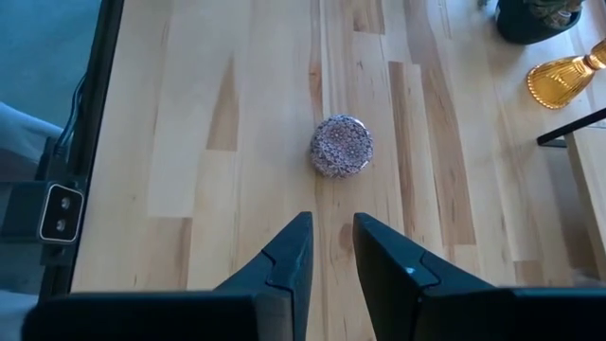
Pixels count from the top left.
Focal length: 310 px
In this picture, how far from the camera is the point at column 244, row 233? -> About 30.3 cm.
Where along the depth axis is the point at column 540, row 230, counting from the camera? -> About 37.0 cm.
The point at column 98, row 42 to the point at column 366, row 133, how far? -> About 30.2 cm.
Could you estimate how far the point at column 230, row 183 is from the camera? -> About 31.4 cm.
How far is the point at column 349, row 325 from where the picture was taken? -> About 30.0 cm.
How far is the point at column 98, row 42 from me, looking through this camera? -> About 32.4 cm.
What distance separates the point at column 104, row 117 from the camera? -> About 30.6 cm.
